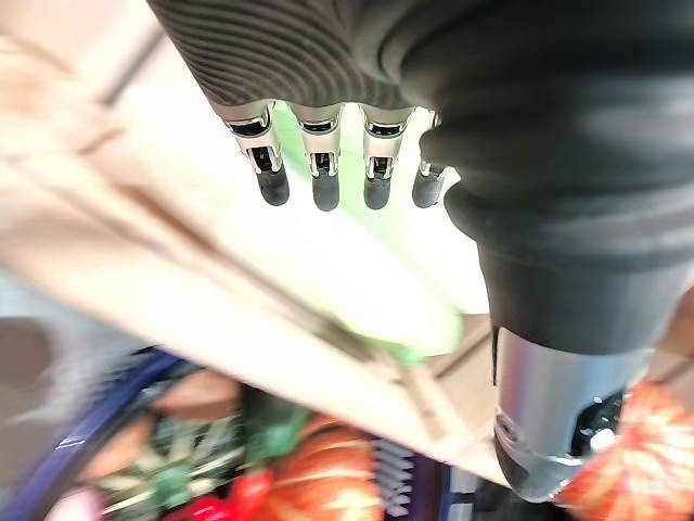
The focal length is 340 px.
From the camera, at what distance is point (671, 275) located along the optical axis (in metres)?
0.055

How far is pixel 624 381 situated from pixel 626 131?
0.048m

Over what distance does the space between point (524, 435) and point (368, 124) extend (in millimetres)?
117

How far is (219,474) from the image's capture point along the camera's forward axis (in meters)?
0.415

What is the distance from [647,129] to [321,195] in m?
0.135

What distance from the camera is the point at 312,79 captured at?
7.6 cm

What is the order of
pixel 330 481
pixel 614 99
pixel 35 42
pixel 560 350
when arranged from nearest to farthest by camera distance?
1. pixel 614 99
2. pixel 560 350
3. pixel 35 42
4. pixel 330 481

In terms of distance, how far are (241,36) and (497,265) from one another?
6.6 centimetres

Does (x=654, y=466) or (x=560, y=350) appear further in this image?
(x=654, y=466)

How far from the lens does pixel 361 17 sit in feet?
0.173

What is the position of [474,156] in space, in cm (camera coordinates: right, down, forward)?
(2.0, -2.1, 5.6)

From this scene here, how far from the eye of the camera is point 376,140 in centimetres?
13.9

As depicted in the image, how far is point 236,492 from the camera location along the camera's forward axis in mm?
416

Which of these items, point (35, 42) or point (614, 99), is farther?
point (35, 42)

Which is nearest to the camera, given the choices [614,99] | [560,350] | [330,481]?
[614,99]

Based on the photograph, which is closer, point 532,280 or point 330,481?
point 532,280

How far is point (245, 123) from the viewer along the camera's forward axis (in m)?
0.108

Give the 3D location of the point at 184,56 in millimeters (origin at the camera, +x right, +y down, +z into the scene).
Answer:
(-37, -50, 75)

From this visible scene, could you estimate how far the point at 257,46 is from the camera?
0.221ft

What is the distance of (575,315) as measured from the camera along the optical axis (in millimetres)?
61

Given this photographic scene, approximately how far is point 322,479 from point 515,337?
1.410 ft

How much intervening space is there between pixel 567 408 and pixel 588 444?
0.43 inches

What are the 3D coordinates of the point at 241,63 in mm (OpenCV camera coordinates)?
(-24, -47, 74)
